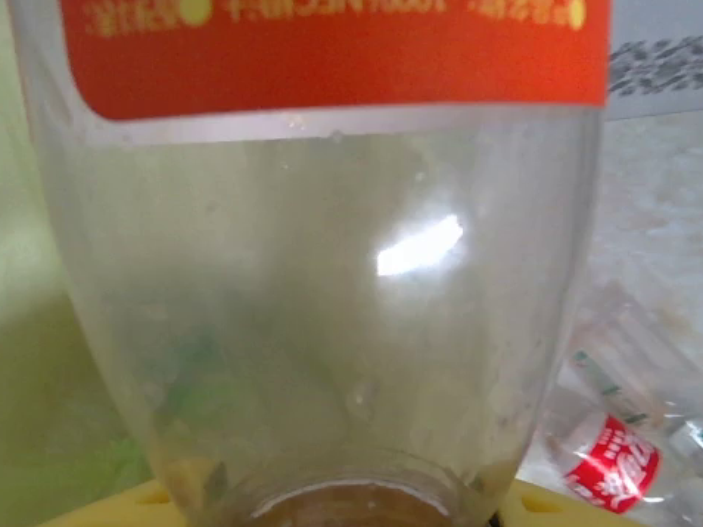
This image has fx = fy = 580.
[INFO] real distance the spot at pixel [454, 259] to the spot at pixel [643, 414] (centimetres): 44.3
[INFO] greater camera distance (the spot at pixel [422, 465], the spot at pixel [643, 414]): spot at pixel [643, 414]
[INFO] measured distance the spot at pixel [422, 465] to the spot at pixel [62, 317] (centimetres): 35.2
